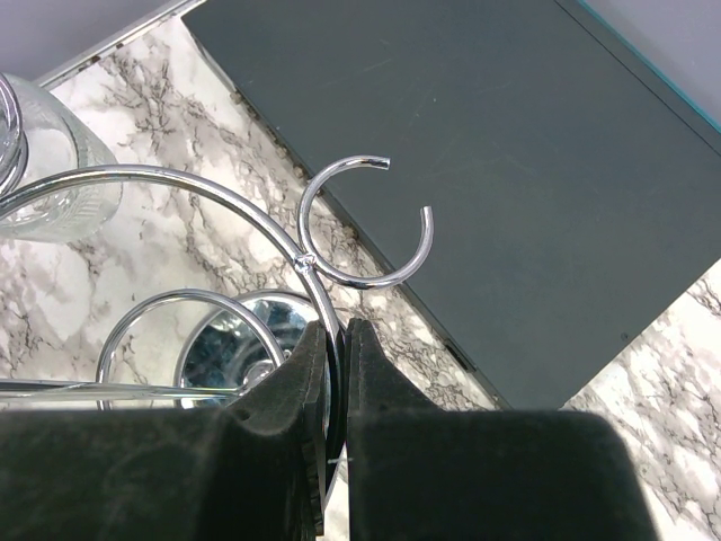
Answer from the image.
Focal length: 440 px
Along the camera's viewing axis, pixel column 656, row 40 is 15 in out.
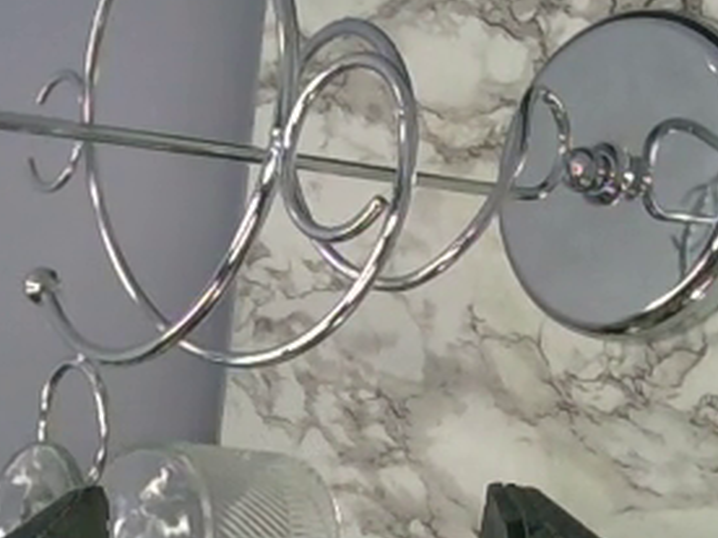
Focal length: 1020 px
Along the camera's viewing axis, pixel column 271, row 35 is 29 in out.
